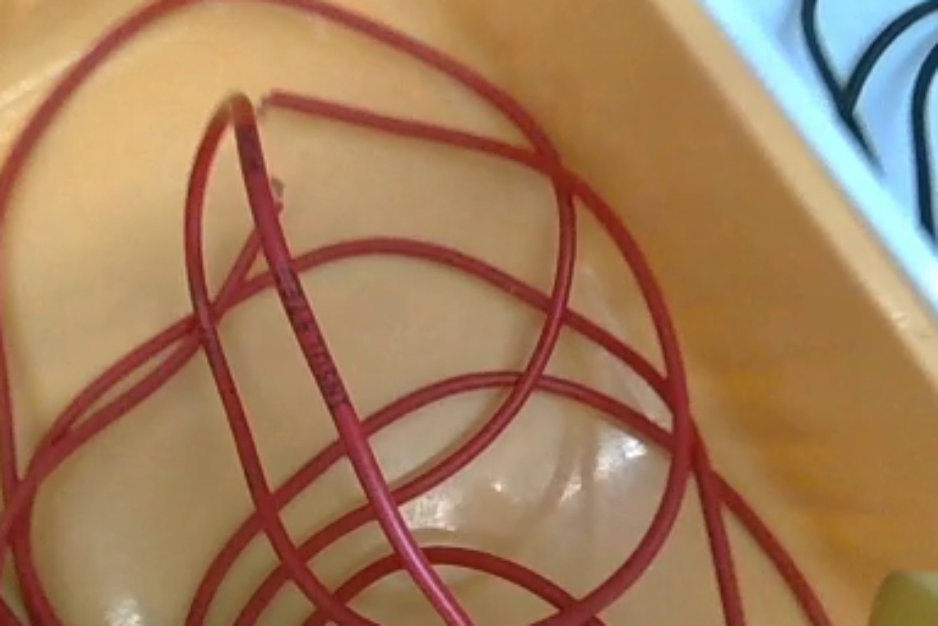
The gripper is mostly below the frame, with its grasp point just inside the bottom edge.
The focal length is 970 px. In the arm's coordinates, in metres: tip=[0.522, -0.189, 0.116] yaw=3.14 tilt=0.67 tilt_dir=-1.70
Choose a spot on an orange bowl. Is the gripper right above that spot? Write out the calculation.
Orange bowl: at (658, 86)
Where the gripper would land: (354, 545)
Error right in the picture ≈ 0.044 m
Error up in the picture ≈ 0.074 m
Picture right, in the arm's axes = (cos(yaw), sin(yaw)) = (cos(3.14), sin(3.14)) = (-1.000, 0.002)
Picture up, in the arm's axes = (-sin(yaw), cos(yaw)) = (-0.002, -1.000)
Move = error right × picture right + error up × picture up = 0.044 × (-1.000, 0.002) + 0.074 × (-0.002, -1.000) = (-0.044, -0.074) m
Goal = tip + move = (0.522, -0.189) + (-0.044, -0.074) = (0.478, -0.263) m
Distance to move = √((-0.044)² + (-0.074)²) = 0.086 m
Lined up (within 0.02 m)? 0.086 ≥ 0.02, so no
